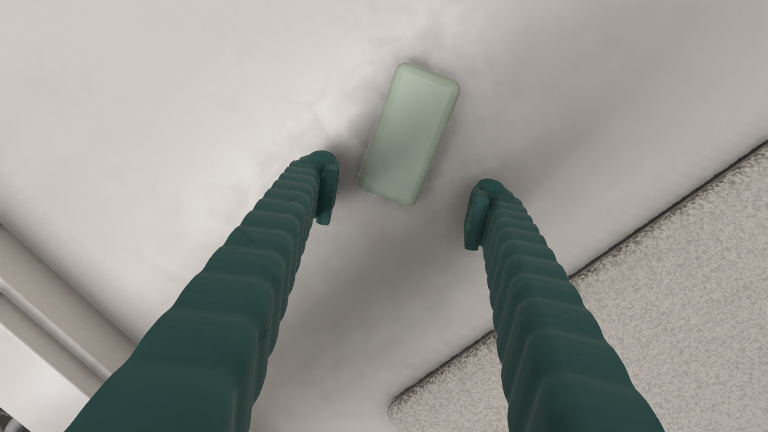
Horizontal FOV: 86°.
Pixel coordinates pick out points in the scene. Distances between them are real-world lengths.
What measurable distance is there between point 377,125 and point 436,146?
46 mm

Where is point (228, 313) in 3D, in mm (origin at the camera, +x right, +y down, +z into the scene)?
(-36, 23, 97)

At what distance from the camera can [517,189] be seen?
1.097 feet

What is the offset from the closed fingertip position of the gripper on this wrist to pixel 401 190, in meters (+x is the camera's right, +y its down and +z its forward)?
(0.000, -0.007, 0.013)

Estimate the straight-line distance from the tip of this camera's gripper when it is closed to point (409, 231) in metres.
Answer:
0.054

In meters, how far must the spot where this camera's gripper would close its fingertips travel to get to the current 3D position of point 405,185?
0.016

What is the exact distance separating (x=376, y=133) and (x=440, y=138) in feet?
0.155

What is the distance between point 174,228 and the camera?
360 mm

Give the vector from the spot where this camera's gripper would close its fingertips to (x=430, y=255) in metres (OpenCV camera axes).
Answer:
(0.026, 0.046, 0.052)

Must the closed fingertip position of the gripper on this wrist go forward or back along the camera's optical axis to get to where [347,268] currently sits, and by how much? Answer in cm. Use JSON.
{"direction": "forward", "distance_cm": 5.9}

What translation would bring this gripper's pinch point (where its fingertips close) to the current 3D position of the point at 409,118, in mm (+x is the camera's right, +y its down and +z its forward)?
(5, -58, -2)

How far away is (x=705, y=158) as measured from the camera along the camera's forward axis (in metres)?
0.320

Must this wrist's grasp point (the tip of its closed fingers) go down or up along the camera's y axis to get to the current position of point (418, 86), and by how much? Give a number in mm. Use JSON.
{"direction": "up", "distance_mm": 79}

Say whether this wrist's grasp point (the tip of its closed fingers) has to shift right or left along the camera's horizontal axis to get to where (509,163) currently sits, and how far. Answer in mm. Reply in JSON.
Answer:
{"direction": "right", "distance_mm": 86}

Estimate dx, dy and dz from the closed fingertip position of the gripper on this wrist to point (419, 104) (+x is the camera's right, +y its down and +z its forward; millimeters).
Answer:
(12, -67, -5)

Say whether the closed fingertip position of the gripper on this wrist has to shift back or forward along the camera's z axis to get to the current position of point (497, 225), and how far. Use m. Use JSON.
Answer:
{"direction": "back", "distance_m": 0.082}

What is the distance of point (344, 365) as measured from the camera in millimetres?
389

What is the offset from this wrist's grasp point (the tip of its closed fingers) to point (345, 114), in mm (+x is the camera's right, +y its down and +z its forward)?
(-43, -67, 23)

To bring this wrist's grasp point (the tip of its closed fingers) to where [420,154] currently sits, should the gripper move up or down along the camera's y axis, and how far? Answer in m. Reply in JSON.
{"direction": "up", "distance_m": 0.033}

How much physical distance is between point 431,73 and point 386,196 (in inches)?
3.72
